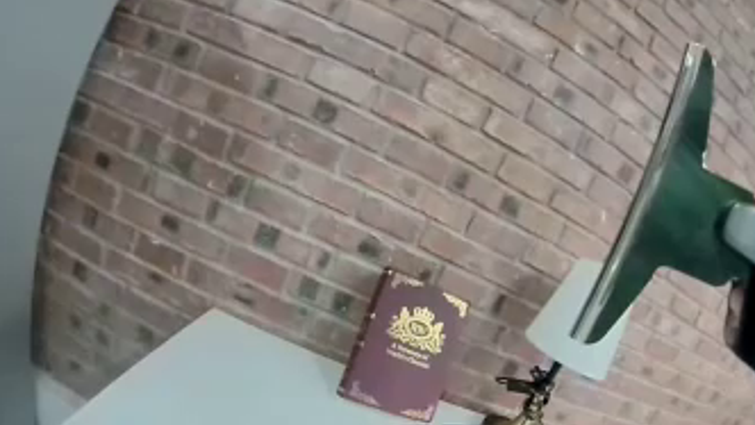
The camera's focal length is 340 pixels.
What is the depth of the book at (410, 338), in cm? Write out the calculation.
Physical size ≈ 21.2 cm
Edge pixels: (384, 407), (430, 286)
Size in pixels = √((430 - 384)² + (407 - 286)²) = 129 px
Depth = focal length · physical size / size in pixels = 340 · 21.2 / 129 = 55.9 cm
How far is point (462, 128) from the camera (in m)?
0.575
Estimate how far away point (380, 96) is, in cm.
54.6
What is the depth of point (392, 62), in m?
0.536
